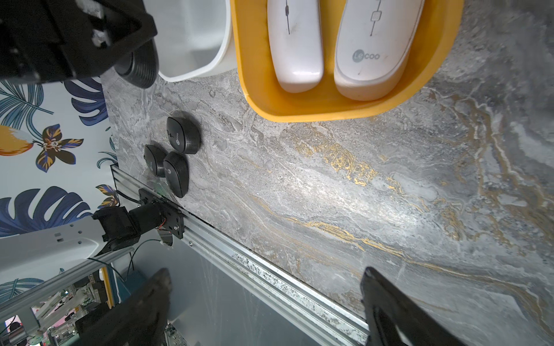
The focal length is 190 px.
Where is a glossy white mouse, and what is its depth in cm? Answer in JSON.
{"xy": [378, 23], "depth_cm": 14.8}
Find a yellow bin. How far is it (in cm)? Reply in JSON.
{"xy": [272, 103], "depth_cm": 20.0}
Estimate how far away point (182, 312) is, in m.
0.612
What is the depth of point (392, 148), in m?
0.194
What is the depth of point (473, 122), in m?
0.160
